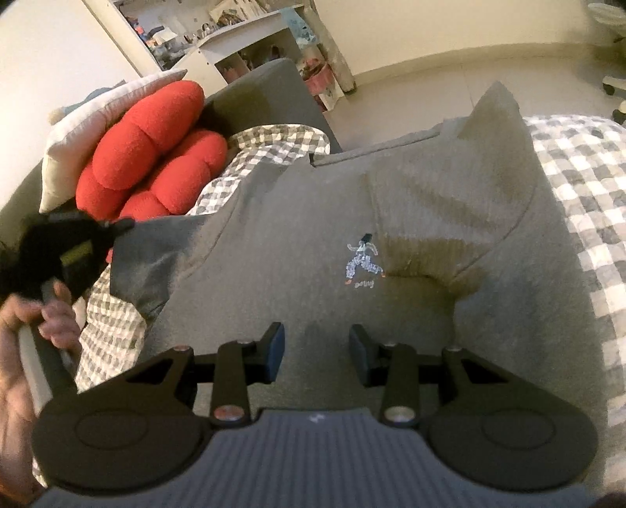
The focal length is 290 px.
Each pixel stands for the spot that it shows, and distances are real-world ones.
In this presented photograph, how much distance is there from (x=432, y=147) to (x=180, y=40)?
4.258 feet

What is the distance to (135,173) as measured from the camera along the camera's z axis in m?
0.393

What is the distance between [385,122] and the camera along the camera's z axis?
3.737ft

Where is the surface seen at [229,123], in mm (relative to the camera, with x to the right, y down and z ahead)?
(-173, -276, 525)

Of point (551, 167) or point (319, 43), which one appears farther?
point (319, 43)

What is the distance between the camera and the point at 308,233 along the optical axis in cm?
23.3

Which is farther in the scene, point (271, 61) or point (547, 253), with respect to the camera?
point (271, 61)

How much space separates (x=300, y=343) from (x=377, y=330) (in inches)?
1.95

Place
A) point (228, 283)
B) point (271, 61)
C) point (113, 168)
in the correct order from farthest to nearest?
1. point (271, 61)
2. point (113, 168)
3. point (228, 283)

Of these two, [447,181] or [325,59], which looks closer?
[447,181]

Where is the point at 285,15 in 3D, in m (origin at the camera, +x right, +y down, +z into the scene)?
(-0.150, -1.223, 1.066)

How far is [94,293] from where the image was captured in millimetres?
481

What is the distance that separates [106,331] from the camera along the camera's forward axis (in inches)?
14.39

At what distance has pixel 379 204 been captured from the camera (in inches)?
8.30

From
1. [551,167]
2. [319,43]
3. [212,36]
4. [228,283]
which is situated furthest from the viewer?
[319,43]

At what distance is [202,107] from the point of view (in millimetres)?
482

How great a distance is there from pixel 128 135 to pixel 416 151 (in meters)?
0.417

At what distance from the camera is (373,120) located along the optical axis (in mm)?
1207

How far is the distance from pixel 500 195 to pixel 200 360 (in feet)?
0.618

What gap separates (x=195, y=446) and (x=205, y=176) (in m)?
0.470

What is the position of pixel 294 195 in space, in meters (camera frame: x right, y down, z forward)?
(-0.021, -0.063, 0.281)

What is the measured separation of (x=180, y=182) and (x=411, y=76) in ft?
5.053

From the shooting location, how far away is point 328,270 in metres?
0.201
